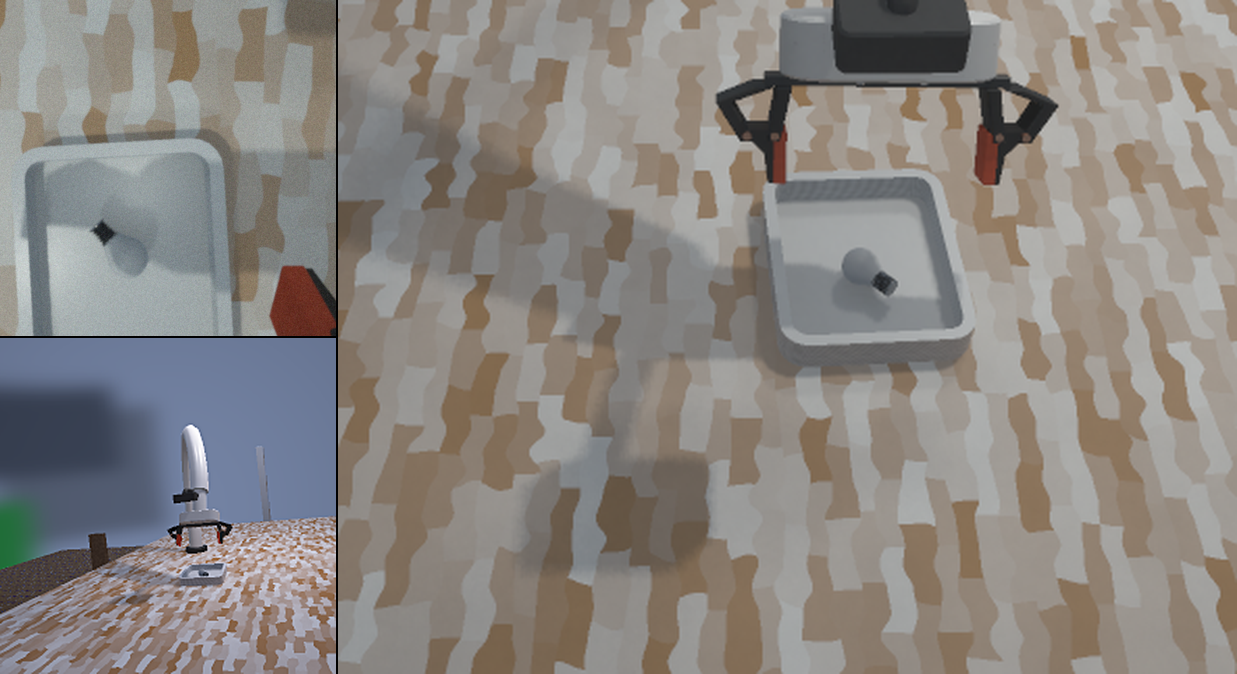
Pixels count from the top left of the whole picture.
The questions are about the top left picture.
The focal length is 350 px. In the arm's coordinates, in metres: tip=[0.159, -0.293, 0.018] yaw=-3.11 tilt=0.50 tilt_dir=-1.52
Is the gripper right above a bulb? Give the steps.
Bulb: pixel (121, 251)
Spot straight below the gripper: (123, 241)
Gap right in the picture ≈ -0.001 m
Gap up in the picture ≈ -0.005 m
Picture right, in the arm's axes = (cos(yaw), sin(yaw)) = (cos(-3.11), sin(-3.11)) = (-1.000, -0.032)
Picture up, in the arm's axes = (-sin(yaw), cos(yaw)) = (0.032, -1.000)
Move = gap right × picture right + gap up × picture up = -0.001 × (-1.000, -0.032) + (-0.005) × (0.032, -1.000) = (0.001, 0.005) m
Goal = tip + move = (0.159, -0.293) + (0.001, 0.005) = (0.160, -0.288) m
Length of the move = √(0.001² + 0.005²) = 0.005 m
Lined up (within 0.02 m)? 0.005 < 0.02, so yes
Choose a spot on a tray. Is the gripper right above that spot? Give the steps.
Tray: pixel (135, 206)
Spot straight below the gripper: (123, 241)
Gap right in the picture ≈ 0.006 m
Gap up in the picture ≈ 0.017 m
Picture right, in the arm's axes = (cos(yaw), sin(yaw)) = (cos(-3.11), sin(-3.11)) = (-1.000, -0.032)
Picture up, in the arm's axes = (-sin(yaw), cos(yaw)) = (0.032, -1.000)
Move = gap right × picture right + gap up × picture up = 0.006 × (-1.000, -0.032) + 0.017 × (0.032, -1.000) = (-0.005, -0.017) m
Goal = tip + move = (0.159, -0.293) + (-0.005, -0.017) = (0.154, -0.310) m
Length of the move = √((-0.005)² + (-0.017)²) = 0.018 m
Lined up (within 0.02 m)? 0.018 < 0.02, so yes
